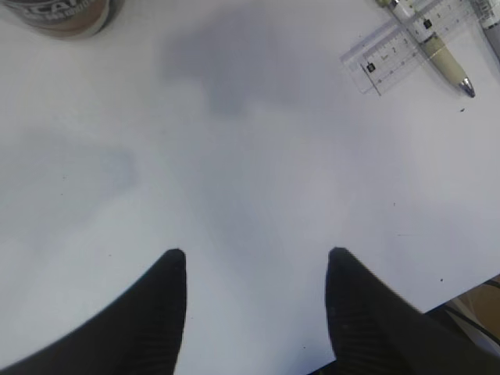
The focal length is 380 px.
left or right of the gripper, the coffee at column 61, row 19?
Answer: left
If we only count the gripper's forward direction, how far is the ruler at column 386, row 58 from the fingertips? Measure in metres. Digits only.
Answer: 0.176
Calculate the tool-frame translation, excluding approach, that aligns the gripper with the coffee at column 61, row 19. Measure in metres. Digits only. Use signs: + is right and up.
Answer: [-0.095, 0.076]
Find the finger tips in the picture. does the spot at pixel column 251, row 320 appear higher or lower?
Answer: lower
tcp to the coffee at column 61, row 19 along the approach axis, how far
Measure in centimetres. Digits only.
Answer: 10.3
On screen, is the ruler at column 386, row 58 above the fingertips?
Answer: yes
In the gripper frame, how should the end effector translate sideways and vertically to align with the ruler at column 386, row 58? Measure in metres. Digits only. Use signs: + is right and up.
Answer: [0.090, 0.052]
